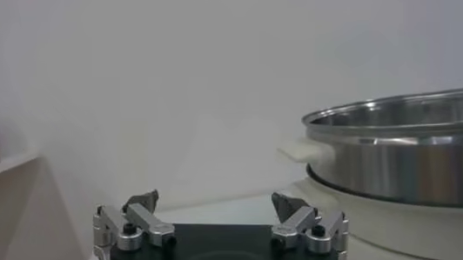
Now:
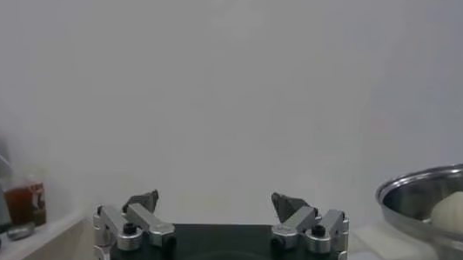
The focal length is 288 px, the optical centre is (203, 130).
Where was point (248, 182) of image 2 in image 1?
[201, 123]
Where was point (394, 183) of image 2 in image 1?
[321, 113]
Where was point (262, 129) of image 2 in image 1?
[216, 72]
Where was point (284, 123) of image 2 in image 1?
[237, 67]
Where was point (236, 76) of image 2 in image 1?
[192, 18]
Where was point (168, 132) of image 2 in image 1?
[124, 73]
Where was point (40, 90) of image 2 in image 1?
out of view
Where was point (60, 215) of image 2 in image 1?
[14, 152]
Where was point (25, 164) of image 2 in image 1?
out of view
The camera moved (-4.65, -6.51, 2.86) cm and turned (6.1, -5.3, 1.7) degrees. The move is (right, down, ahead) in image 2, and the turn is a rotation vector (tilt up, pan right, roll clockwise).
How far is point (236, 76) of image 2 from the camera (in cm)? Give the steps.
In image 1: (192, 18)
Lens distortion: small
Without the rotation = (192, 18) rotated by (-6.1, 5.3, -1.7) degrees = (216, 52)
Disparity in y = 52 - 76 = -24 px
Pixels from centre = 52 - 130 = -78 px
Depth = (focal length * move down - pixels from centre * move ahead) / disparity = (288 * (-6.51) - (-78) * 2.86) / (-24) = (-1874.88 - (-223.08)) / (-24) = -1651.8 / (-24) = 68.8 cm
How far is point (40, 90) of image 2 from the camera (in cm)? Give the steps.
In image 1: out of view, so can't triangulate
Depth ~ 73.8 cm
